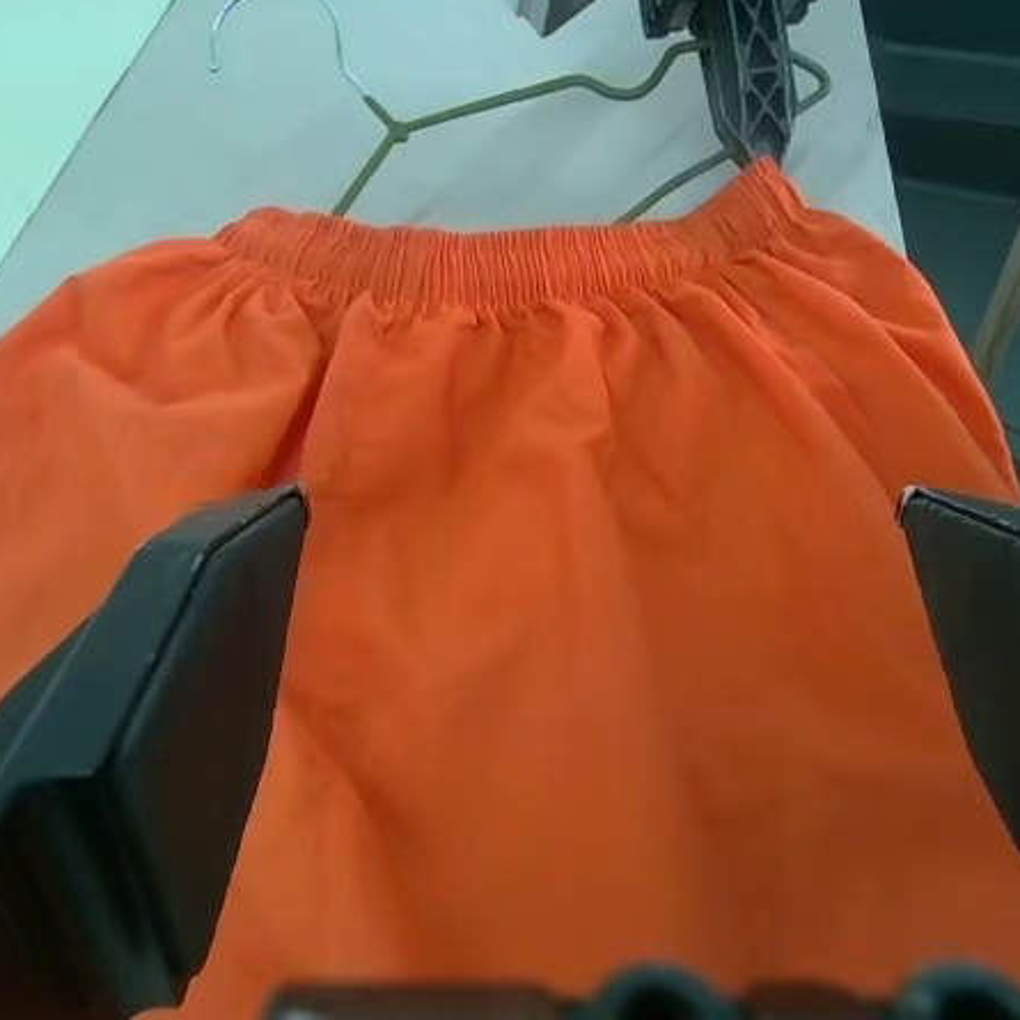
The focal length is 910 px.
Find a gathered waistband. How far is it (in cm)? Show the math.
Position in the image: (404, 264)
Edge pixels: (272, 269), (797, 218)
Apparent span = sqrt((797 - 272)**2 + (269 - 218)**2) = 527 px
Actual span ~ 19.7 cm
Distance = focal length * actual span / apparent span = 910 * 19.7 / 527 = 34.0 cm
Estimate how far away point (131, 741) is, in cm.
6.2
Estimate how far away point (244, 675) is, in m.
0.082
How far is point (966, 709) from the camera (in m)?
0.092
